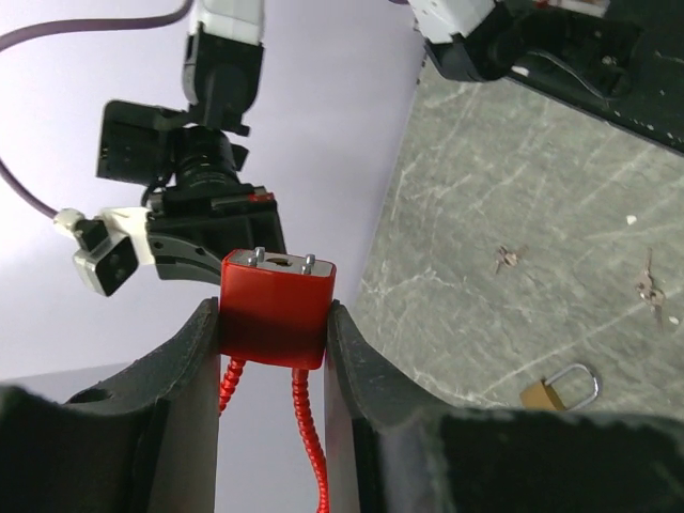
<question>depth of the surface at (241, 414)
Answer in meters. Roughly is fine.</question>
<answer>0.93 meters</answer>
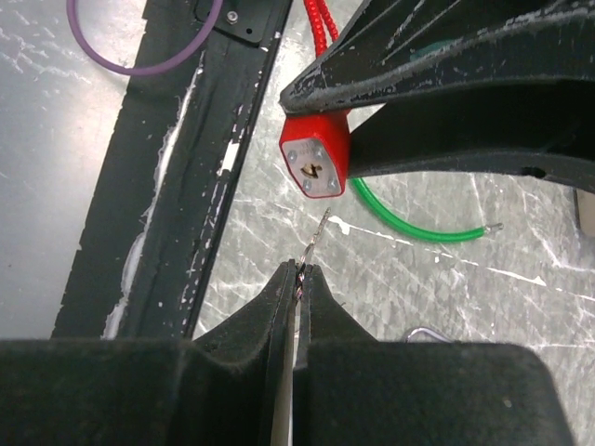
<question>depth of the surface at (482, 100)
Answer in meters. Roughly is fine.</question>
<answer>0.14 meters</answer>
